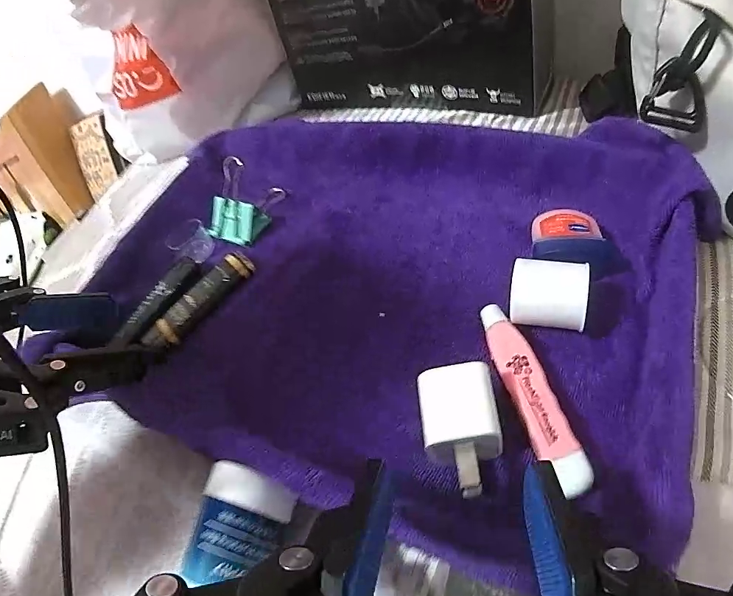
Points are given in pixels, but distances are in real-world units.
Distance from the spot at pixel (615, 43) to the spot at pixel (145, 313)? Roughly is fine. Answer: 16 in or so.
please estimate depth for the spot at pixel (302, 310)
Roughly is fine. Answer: It's roughly 9 in from the lens.
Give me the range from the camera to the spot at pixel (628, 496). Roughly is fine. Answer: Looks like 5 in.
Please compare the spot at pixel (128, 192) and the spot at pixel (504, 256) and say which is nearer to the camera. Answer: The nearer one is the spot at pixel (504, 256).
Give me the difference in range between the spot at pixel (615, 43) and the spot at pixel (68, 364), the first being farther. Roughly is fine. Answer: About 5 in.
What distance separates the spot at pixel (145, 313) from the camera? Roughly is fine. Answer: Estimated at 10 in.
